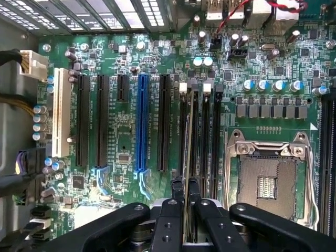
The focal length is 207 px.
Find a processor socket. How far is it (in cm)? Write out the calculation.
Position in the image: (270, 181)
Edges: (225, 178), (313, 180)
Size in the image = sqrt((313 - 225)^2 + (180 - 178)^2) = 88 px
Physical size: about 7.4 cm
Depth = focal length * physical size / size in the image = 207 * 7.4 / 88 = 17.4 cm
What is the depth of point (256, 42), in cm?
18.7
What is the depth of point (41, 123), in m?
0.209
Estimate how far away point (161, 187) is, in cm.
19.8
